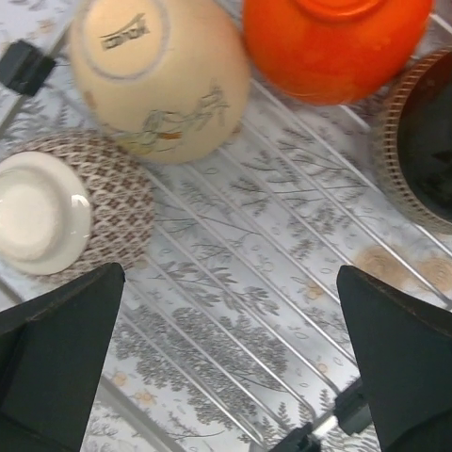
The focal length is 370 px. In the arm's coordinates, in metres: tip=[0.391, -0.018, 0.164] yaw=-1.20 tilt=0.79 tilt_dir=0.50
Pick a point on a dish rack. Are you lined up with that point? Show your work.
Dish rack: pixel (231, 292)
Where the gripper would land, going straight down: (255, 234)
Error right in the image ≈ -0.019 m
Error up in the image ≈ -0.048 m
Image right, in the arm's axes = (cos(yaw), sin(yaw)) = (cos(-1.20), sin(-1.20)) = (0.362, -0.932)
Image up, in the arm's axes = (-sin(yaw), cos(yaw)) = (0.932, 0.362)
Move = error right × image right + error up × image up = -0.019 × (0.362, -0.932) + (-0.048) × (0.932, 0.362) = (-0.052, 0.000) m
Target = tip + move = (0.391, -0.018) + (-0.052, 0.000) = (0.339, -0.018) m
Length of the move = √((-0.052)² + 0.000²) = 0.052 m
Lined up (within 0.02 m)? 0.052 ≥ 0.02, so no
